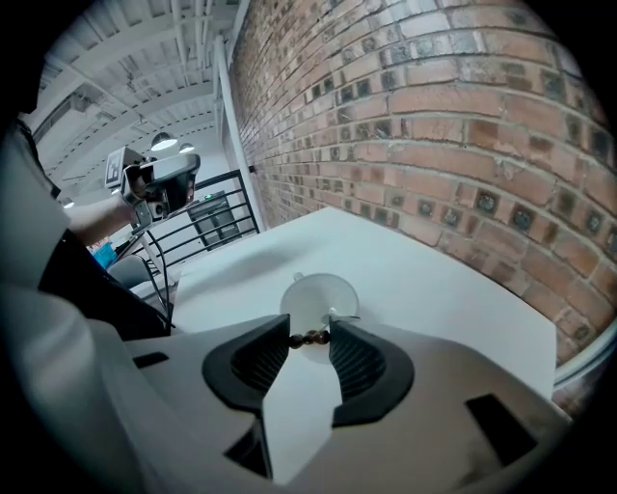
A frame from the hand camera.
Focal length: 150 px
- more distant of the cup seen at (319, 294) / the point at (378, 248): the point at (378, 248)
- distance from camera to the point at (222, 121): 2892 millimetres
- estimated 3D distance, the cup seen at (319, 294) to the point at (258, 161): 1549 millimetres
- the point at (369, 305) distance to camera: 223 millimetres
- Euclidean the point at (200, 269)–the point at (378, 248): 510 millimetres
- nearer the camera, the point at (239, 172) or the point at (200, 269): the point at (200, 269)
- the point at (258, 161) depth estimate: 1321 millimetres
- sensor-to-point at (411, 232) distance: 347 millimetres
